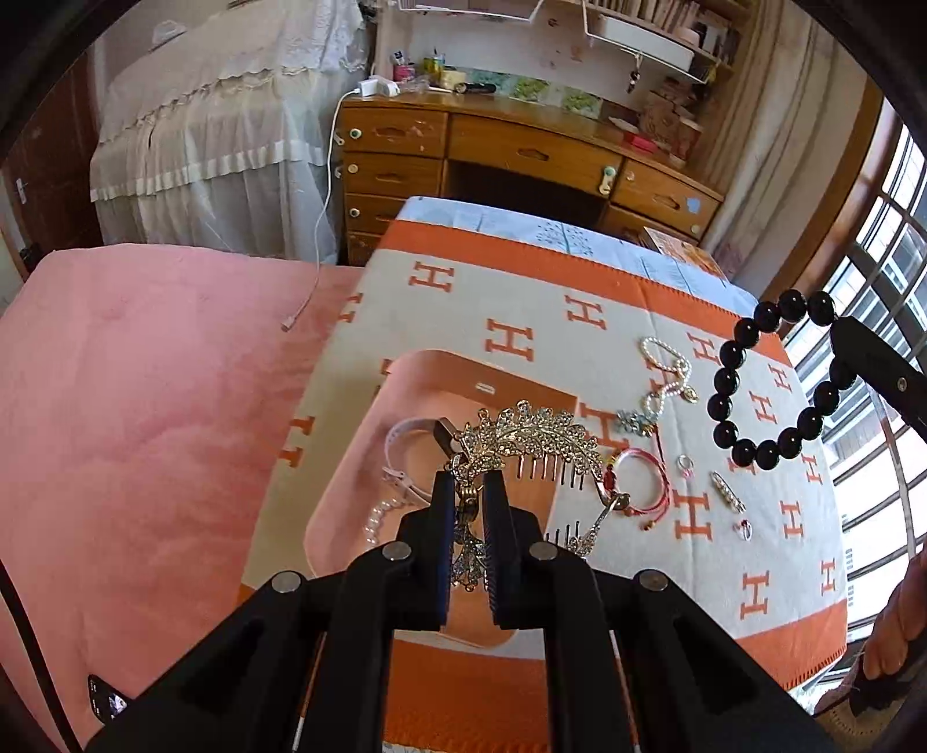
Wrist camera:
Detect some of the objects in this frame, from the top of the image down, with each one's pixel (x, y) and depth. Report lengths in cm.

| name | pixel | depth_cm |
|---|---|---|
| wooden desk | [396, 149] | 86.9 |
| pink plastic tray | [433, 384] | 27.5 |
| silver hair clip | [540, 438] | 13.5 |
| silver hair clip | [719, 482] | 26.7 |
| red string bracelet | [661, 505] | 25.2 |

